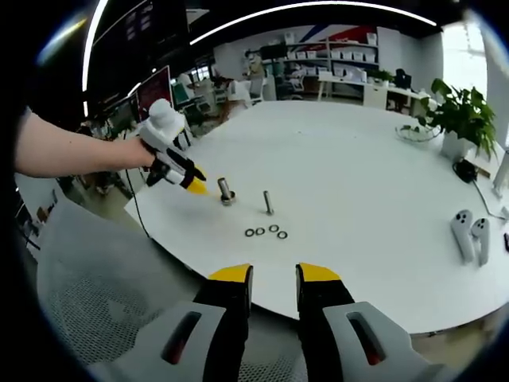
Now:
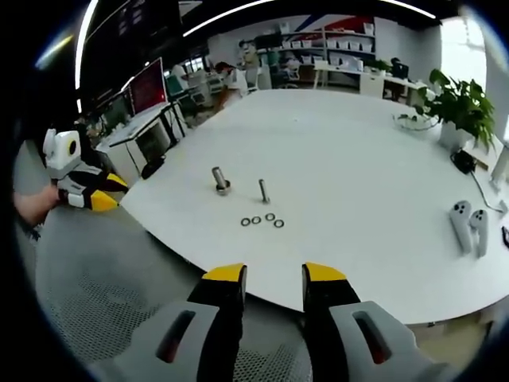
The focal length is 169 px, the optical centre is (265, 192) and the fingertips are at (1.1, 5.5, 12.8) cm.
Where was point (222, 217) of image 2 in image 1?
[226, 228]
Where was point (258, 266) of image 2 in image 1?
[262, 276]
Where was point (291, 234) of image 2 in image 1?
[294, 245]
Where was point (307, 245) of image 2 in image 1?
[310, 256]
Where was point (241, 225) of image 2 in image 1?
[245, 236]
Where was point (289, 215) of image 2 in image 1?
[293, 225]
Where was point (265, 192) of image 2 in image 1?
[269, 204]
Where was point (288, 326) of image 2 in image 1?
[289, 336]
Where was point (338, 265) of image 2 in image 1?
[333, 267]
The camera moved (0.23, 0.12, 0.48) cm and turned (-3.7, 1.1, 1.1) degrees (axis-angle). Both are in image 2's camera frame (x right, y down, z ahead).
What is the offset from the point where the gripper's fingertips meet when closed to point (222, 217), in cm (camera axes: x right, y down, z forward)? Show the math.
Match in image 1: (226, 228)
Lens distortion: small
Corrected for the turn = (226, 228) rotated by (3.7, -1.1, -1.1) degrees = (224, 218)
Disparity in x = 224 - 222 = 2 px, too small to triangulate
Depth: about 34.1 cm
Right of the camera: about -9.0 cm
Down from the camera: about 5.3 cm
Offset = (right, down, depth) - fingertips = (-9.0, 5.3, 34.1) - (1.1, 5.5, 12.8) = (-10.1, -0.2, 21.3) cm
Between the fingers? no
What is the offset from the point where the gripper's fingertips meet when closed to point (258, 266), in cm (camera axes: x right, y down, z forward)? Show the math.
Match in image 1: (262, 276)
Lens distortion: small
Corrected for the turn = (262, 276) rotated by (3.7, -1.1, -1.1) degrees = (260, 263)
Disparity in y = 263 - 266 = -3 px, too small to triangulate
Depth: about 25.7 cm
Right of the camera: about -1.1 cm
Down from the camera: about 12.1 cm
Offset = (right, down, depth) - fingertips = (-1.1, 12.1, 25.7) - (1.1, 5.5, 12.8) = (-2.2, 6.6, 12.9) cm
Between the fingers? no
